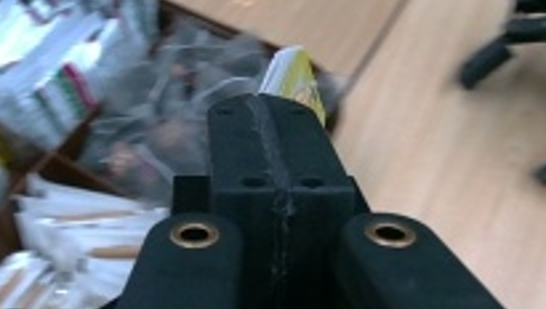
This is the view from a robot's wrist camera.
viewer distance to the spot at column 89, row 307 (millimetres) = 259
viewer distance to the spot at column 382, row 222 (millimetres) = 85
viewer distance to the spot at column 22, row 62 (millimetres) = 321
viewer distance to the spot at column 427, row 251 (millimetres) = 78
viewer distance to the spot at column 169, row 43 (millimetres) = 353
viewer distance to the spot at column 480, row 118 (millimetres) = 415
